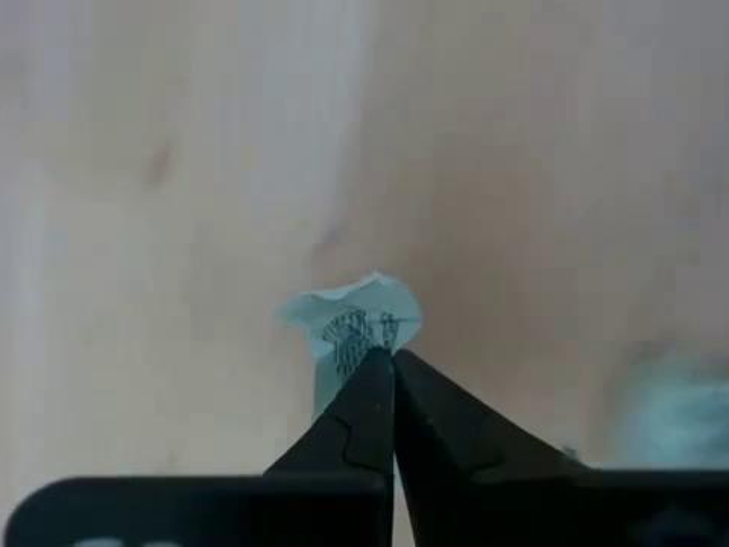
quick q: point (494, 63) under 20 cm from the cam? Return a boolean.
true

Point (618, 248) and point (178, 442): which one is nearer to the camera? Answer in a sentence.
Point (618, 248) is in front.

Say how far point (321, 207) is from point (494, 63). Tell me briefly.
Estimated: 5.3 cm.

